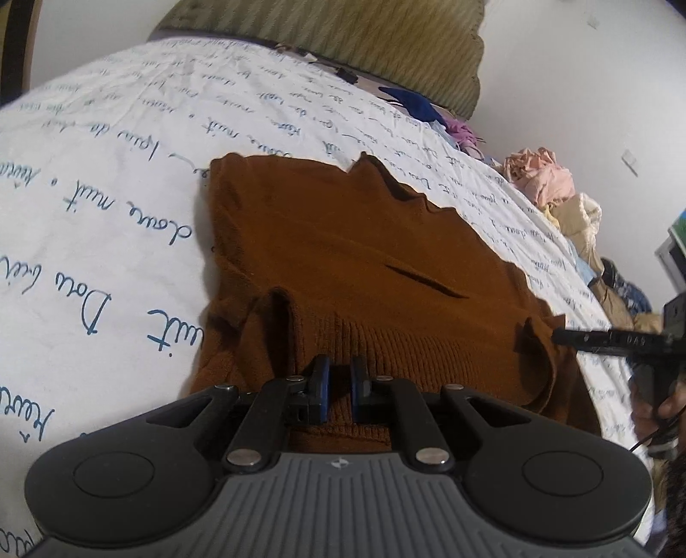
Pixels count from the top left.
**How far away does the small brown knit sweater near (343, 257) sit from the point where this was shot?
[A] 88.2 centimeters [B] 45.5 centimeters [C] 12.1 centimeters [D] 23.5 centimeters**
[D] 23.5 centimeters

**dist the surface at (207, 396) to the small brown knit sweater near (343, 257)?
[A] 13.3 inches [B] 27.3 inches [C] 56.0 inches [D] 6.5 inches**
[D] 6.5 inches

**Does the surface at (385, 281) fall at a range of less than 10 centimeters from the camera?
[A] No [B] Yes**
[A] No

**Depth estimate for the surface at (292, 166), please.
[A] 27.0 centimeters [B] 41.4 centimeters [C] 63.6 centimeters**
[A] 27.0 centimeters

